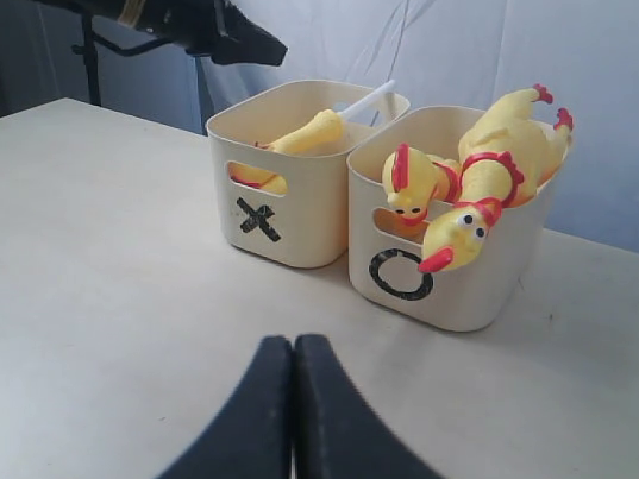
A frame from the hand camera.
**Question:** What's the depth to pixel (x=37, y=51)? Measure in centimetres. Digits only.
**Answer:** 155.4

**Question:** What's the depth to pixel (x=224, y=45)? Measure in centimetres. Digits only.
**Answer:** 51.7

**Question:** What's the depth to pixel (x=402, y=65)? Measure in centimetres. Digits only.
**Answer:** 92.7

